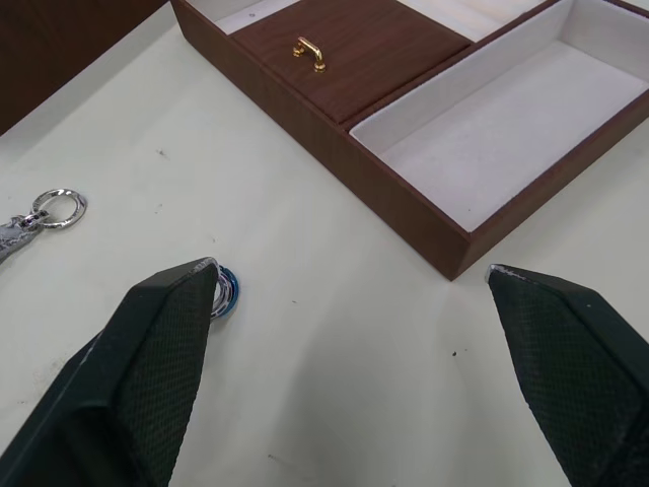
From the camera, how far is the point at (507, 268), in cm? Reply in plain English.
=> From where the picture was taken, the point at (507, 268) is about 9.7 centimeters away.
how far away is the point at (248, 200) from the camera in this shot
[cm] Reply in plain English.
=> The camera sees the point at (248, 200) at a depth of 17.1 centimeters.
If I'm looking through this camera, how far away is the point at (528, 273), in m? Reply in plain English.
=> The z-distance from the camera to the point at (528, 273) is 0.091 meters.
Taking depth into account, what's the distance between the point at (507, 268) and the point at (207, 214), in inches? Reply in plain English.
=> A string stretched from the point at (507, 268) to the point at (207, 214) would measure 4.7 inches.
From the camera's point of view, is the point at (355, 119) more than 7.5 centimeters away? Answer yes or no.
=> Yes.
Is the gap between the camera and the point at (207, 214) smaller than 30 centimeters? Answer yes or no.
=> Yes.
